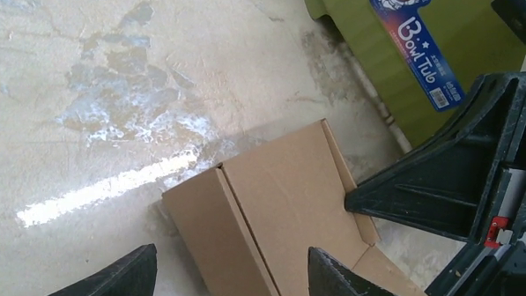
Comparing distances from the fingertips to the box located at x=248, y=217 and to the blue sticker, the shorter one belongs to the box.
